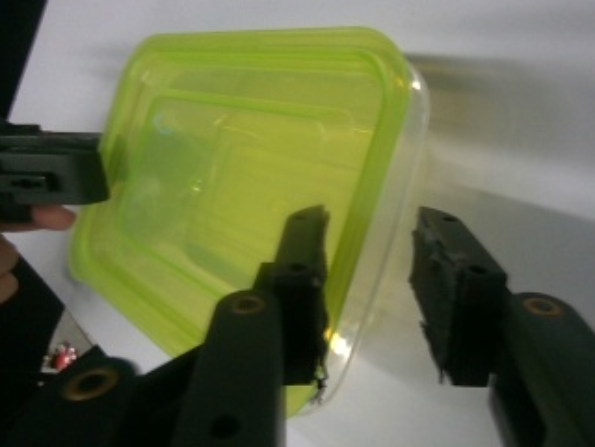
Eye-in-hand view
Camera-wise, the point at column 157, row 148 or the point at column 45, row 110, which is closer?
the point at column 157, row 148
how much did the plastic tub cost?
can't tell from the photo
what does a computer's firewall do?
filters network traffic
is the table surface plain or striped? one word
plain
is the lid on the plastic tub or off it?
it's on
